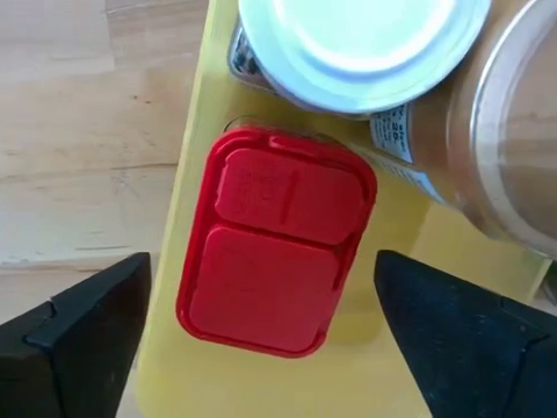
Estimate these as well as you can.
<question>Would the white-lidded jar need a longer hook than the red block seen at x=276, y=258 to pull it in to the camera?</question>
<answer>no</answer>
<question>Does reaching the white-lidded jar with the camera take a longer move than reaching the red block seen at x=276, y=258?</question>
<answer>no</answer>
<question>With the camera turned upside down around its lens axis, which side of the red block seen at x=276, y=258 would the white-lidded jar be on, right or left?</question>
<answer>left</answer>
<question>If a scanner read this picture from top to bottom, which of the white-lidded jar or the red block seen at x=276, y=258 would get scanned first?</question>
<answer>the white-lidded jar</answer>
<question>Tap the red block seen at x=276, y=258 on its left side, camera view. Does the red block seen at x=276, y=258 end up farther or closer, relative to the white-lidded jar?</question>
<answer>closer</answer>
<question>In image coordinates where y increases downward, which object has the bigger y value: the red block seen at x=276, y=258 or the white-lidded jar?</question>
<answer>the red block</answer>
